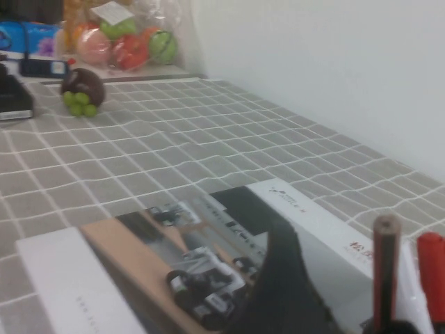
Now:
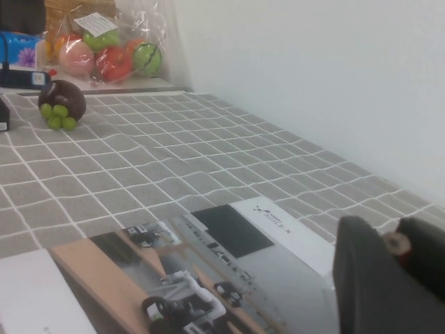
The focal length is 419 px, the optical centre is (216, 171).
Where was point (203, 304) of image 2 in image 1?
[223, 277]
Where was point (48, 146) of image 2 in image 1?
[71, 132]
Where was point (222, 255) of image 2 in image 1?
[240, 233]
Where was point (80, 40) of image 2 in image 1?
[97, 29]
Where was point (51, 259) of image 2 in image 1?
[81, 236]
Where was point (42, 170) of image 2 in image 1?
[67, 155]
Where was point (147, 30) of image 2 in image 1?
[162, 18]
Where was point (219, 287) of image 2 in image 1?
[238, 261]
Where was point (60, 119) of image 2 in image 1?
[81, 106]
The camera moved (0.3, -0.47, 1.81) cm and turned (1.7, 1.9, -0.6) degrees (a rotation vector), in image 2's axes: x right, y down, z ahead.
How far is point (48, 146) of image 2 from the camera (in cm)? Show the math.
Match in image 1: (71, 132)
Lens distortion: small
Corrected for the turn = (71, 132) rotated by (-1.7, -1.9, 0.6) degrees = (56, 143)
Parallax in x = 56 − 48 = 8 px, too small to triangulate
Depth ≈ 57.6 cm
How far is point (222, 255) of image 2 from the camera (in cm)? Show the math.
Match in image 1: (240, 233)
Lens distortion: small
Corrected for the turn = (240, 233) rotated by (-1.7, -1.9, 0.6) degrees = (225, 246)
Parallax in y = 246 − 255 = -9 px, too small to triangulate
Depth ≈ 37.4 cm
